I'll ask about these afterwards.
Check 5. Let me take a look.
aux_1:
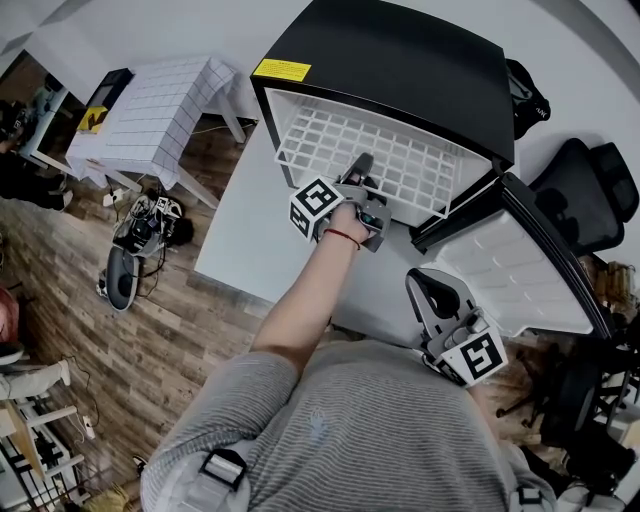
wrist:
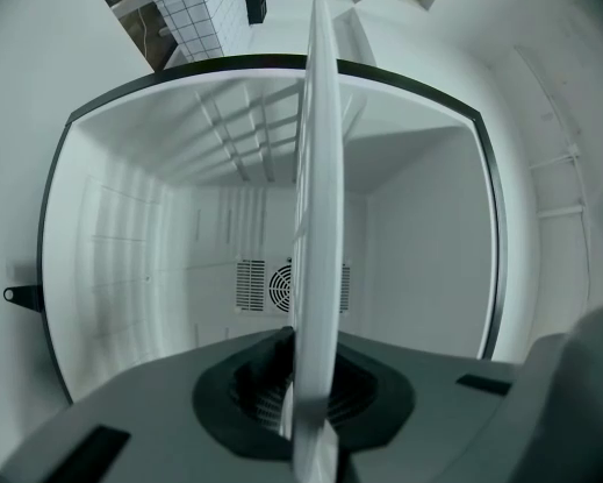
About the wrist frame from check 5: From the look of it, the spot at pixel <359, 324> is 290 mm from the camera.
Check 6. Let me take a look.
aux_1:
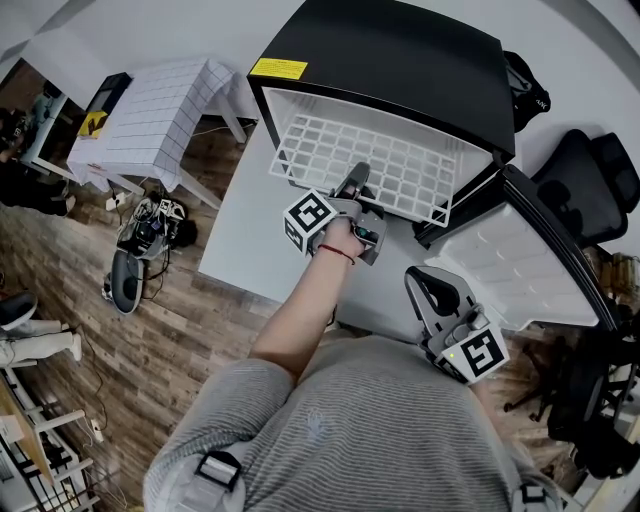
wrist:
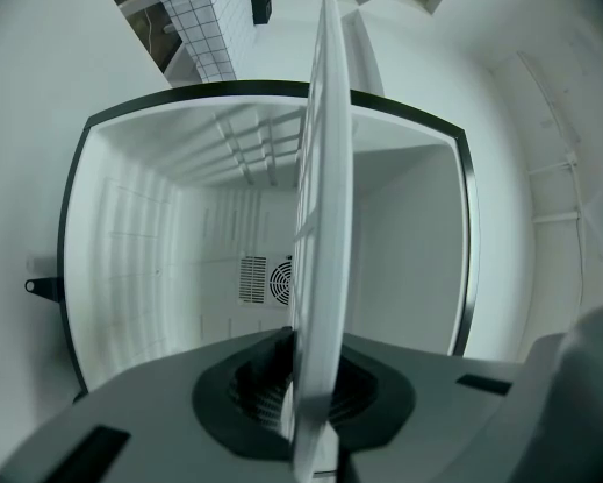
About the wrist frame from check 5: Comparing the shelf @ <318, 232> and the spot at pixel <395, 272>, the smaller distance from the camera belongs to the shelf @ <318, 232>.
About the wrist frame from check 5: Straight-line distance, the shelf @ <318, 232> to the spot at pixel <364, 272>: 263 mm.
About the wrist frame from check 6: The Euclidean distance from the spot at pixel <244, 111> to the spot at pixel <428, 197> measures 207 mm.
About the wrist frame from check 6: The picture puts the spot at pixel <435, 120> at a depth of 133 mm.
